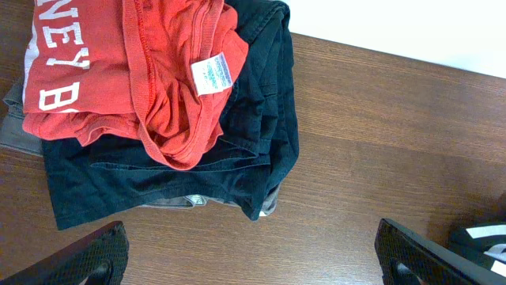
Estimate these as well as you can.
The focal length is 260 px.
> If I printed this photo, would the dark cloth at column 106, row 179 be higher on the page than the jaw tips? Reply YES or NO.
YES
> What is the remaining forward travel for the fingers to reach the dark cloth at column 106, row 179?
15.7 centimeters
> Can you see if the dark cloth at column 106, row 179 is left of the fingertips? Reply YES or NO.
YES
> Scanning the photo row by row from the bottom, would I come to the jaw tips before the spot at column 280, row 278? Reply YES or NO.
NO
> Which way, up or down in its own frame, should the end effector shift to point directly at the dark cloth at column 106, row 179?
down
